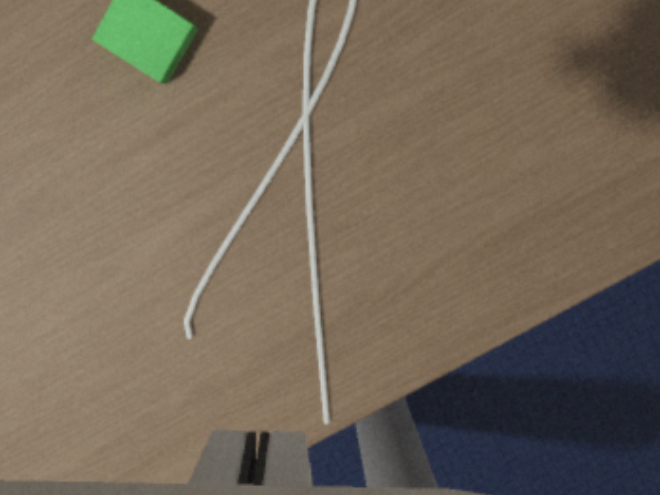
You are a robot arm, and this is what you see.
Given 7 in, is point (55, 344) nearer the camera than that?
no
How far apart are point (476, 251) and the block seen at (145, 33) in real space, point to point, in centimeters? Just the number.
23.6
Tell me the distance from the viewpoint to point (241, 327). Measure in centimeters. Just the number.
43.3
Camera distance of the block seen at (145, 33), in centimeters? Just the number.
37.6
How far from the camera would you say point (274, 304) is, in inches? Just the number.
17.0
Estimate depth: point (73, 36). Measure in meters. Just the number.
0.394
